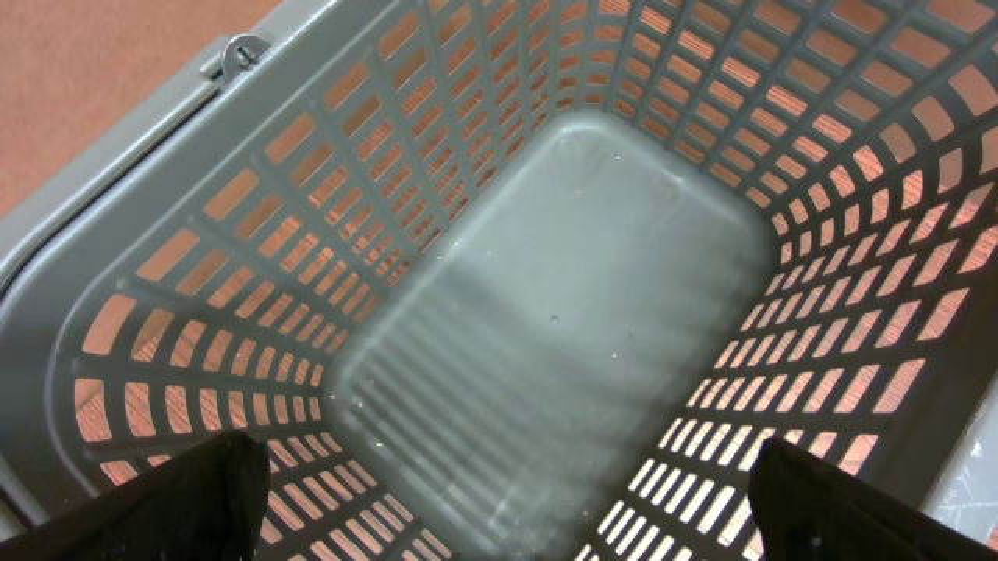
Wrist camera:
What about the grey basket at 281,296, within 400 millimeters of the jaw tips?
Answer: Yes
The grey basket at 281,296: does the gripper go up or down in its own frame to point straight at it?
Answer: Down
